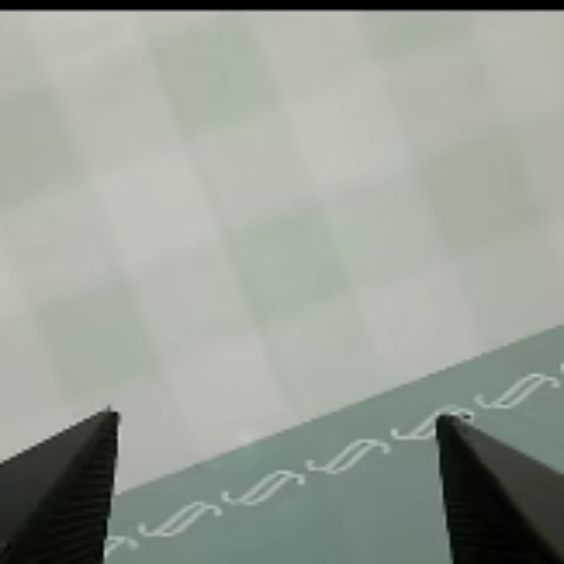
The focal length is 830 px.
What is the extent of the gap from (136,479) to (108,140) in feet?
0.42

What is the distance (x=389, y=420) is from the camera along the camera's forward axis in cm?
31.5

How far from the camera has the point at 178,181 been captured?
0.31m

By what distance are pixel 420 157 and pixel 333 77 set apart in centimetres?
4.4

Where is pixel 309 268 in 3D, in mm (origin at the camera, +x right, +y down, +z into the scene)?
(10, -5, 315)

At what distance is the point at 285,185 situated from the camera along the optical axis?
314 millimetres

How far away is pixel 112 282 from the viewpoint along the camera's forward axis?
0.32m

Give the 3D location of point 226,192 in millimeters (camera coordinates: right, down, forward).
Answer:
(-21, -34, 315)

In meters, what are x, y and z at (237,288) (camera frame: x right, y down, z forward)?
(-0.017, 0.003, 0.315)

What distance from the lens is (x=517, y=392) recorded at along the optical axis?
12.41 inches

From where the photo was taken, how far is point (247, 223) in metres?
0.32

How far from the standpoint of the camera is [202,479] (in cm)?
31.5

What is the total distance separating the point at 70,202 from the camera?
315 mm

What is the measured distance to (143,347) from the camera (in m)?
0.32

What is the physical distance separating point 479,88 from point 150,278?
0.14 meters

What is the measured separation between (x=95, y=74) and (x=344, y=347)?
13.9cm

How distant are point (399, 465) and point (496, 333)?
62 millimetres
